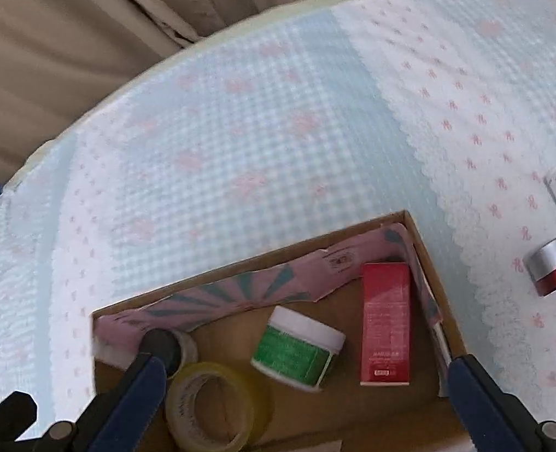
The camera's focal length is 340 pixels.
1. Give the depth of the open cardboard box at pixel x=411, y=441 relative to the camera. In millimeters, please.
174
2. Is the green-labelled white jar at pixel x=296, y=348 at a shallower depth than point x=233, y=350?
Yes.
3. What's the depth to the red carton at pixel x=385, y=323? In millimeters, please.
249
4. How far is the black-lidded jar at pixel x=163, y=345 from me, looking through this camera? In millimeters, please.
304
